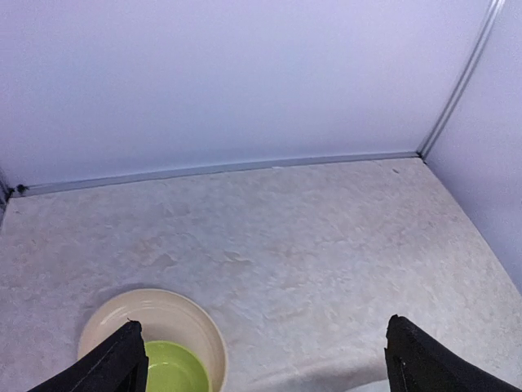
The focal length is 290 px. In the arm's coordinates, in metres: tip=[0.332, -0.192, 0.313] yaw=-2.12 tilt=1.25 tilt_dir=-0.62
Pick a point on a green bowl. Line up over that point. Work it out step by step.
Green bowl: pixel (173, 373)
Spot straight below the gripper: below the picture
Error right in the picture ≈ -0.062 m
Error up in the picture ≈ 0.031 m
Picture right, in the arm's axes = (cos(yaw), sin(yaw)) = (cos(-2.12), sin(-2.12)) = (-0.522, -0.853)
Picture up, in the arm's axes = (-sin(yaw), cos(yaw)) = (0.853, -0.522)
Move = error right × picture right + error up × picture up = -0.062 × (-0.522, -0.853) + 0.031 × (0.853, -0.522) = (0.059, 0.037) m
New position = tip + move = (0.332, -0.192) + (0.059, 0.037) = (0.391, -0.155) m
Length of the move = √(0.059² + 0.037²) = 0.070 m
Lined up to begin with (within 0.02 m)? 0.070 ≥ 0.02, so no
